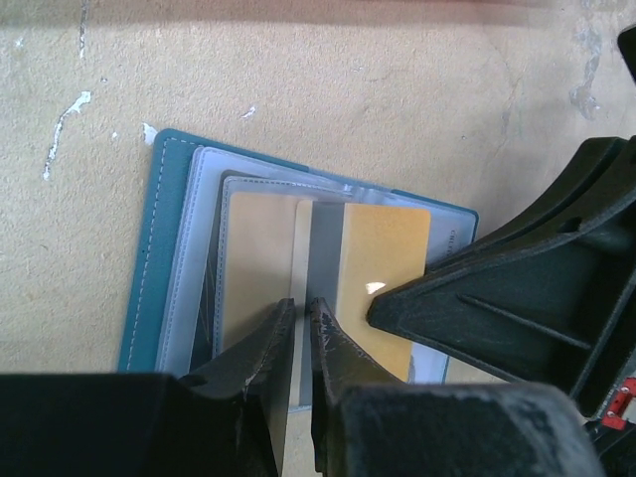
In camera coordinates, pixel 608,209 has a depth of 12.8 centimetres.
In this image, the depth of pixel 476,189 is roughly 21.2 centimetres.
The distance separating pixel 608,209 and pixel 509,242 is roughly 3.4 centimetres.
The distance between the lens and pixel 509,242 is 15.0 centimetres.
